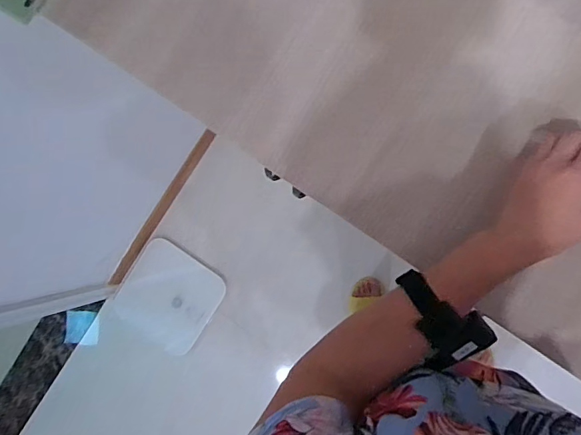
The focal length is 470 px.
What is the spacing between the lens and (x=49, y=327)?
159.9cm

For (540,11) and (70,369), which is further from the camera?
(70,369)

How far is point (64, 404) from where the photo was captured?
5.466 feet

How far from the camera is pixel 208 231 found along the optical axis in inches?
60.29

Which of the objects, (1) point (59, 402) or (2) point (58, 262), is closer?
(2) point (58, 262)

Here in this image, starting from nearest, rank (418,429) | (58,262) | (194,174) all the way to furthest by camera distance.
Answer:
1. (418,429)
2. (58,262)
3. (194,174)

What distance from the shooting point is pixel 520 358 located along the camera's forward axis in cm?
130.0

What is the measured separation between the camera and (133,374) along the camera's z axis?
5.397 ft

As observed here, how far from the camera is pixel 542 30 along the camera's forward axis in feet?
1.686

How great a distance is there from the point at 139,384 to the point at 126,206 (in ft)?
2.329

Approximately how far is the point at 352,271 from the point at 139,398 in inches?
35.29

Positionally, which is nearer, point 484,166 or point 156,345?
point 484,166

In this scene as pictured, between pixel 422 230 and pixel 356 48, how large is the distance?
226 mm

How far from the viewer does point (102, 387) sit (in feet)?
5.481

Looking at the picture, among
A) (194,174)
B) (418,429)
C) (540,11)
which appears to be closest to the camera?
(418,429)

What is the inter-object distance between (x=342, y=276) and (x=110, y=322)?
80.3cm

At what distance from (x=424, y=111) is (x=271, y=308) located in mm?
1096

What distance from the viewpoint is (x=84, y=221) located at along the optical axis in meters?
1.178

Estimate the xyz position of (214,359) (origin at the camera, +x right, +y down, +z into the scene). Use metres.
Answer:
(-0.253, 0.471, 1.549)

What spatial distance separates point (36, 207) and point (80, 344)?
2.696ft

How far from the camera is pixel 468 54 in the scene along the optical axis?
0.523 meters

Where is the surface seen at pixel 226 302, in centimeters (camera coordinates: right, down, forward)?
(-20.9, 28.1, 153.5)

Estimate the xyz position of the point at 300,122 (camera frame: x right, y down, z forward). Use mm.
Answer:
(12, -112, 549)
